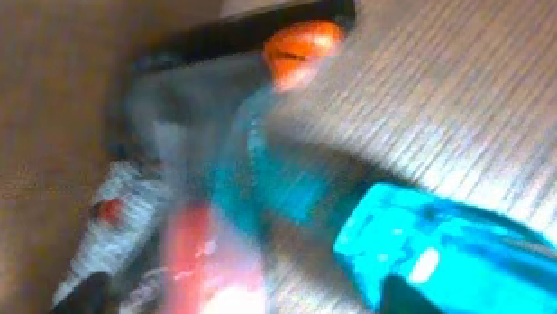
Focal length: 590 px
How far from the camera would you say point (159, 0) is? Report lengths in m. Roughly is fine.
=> ~0.14 metres
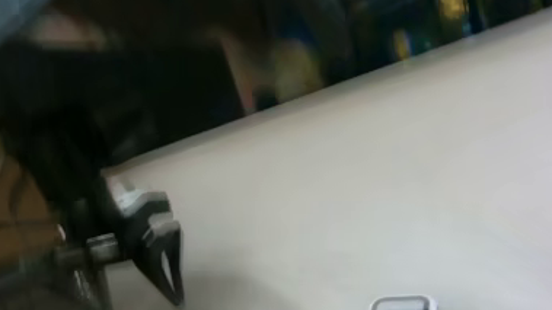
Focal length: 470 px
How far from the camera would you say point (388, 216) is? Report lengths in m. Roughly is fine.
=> ~0.68 metres
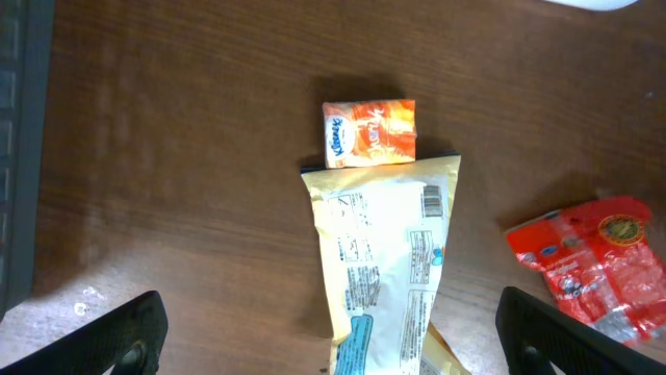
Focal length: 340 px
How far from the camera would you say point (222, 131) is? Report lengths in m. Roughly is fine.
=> ~0.30 metres
